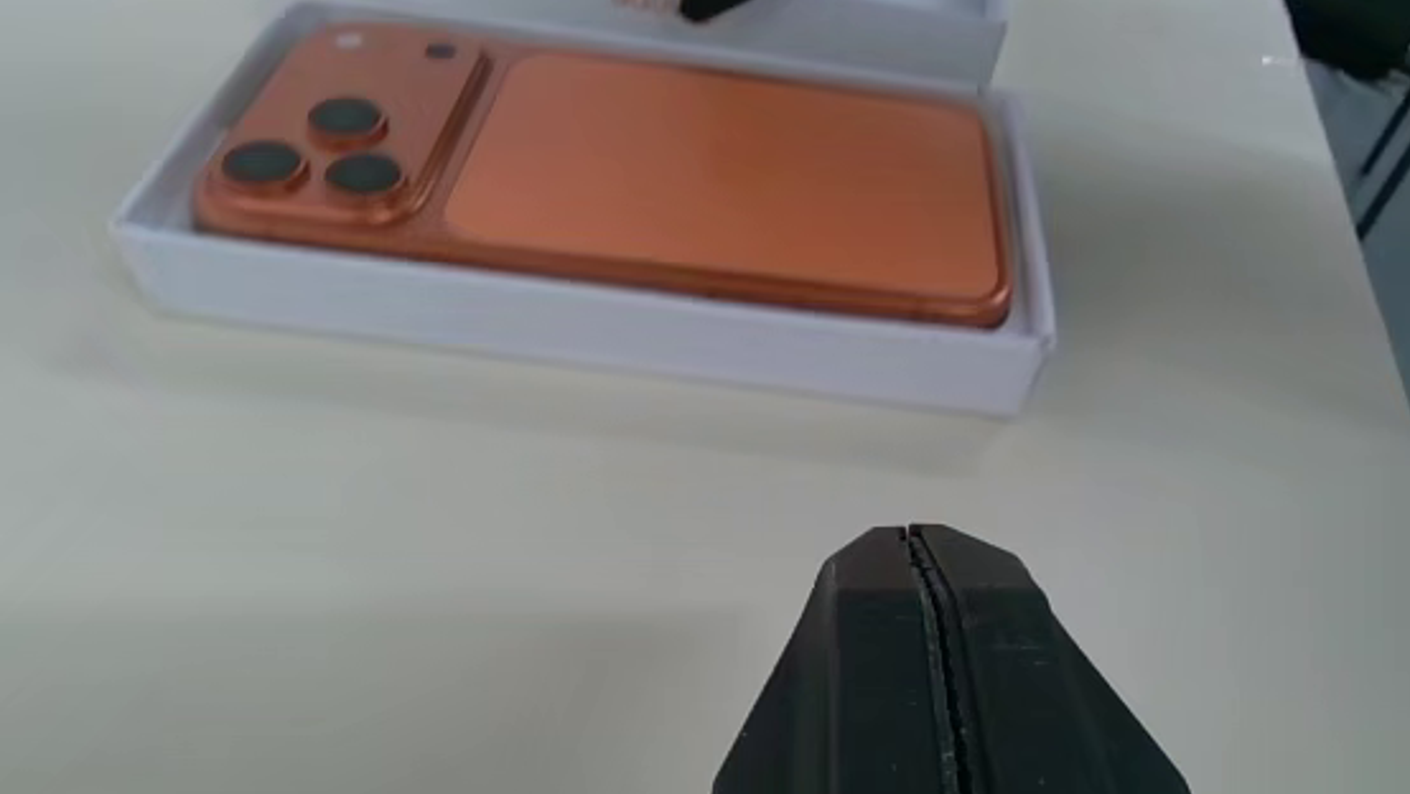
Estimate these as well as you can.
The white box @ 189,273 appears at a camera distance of 0.18 m.
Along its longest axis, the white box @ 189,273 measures 0.18 m.
